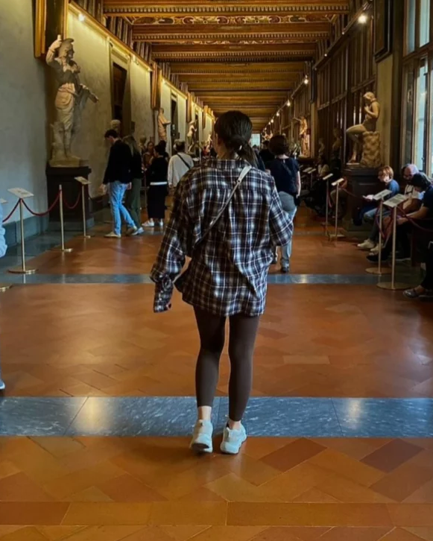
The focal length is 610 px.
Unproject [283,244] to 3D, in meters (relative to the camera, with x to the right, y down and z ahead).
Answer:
(0.29, -0.12, 2.64)

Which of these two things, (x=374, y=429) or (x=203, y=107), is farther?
(x=203, y=107)

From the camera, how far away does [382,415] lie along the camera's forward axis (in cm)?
330

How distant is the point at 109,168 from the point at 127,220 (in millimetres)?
1006

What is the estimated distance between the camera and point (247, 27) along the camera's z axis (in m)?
17.0

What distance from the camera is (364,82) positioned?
1258cm

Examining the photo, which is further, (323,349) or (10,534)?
(323,349)

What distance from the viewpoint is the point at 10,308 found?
5584mm

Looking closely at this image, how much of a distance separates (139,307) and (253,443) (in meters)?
2.74

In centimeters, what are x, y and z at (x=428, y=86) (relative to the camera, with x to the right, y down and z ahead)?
(303, -263, 848)

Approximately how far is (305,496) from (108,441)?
103 cm

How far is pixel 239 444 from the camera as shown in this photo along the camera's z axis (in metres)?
2.95

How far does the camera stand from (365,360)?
13.6 ft

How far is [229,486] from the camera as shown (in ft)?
8.67

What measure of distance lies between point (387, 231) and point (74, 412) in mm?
4992

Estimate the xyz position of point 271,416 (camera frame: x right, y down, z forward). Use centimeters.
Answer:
(30, 78, 330)

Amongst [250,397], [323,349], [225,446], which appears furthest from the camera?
[323,349]

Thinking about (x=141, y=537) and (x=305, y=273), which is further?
(x=305, y=273)

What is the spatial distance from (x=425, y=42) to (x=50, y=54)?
603 centimetres

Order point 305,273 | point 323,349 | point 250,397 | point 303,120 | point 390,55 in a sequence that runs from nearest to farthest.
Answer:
1. point 250,397
2. point 323,349
3. point 305,273
4. point 390,55
5. point 303,120

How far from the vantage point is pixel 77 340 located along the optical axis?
4676 millimetres

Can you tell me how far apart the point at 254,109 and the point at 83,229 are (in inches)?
1407

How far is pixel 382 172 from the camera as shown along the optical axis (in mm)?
7945
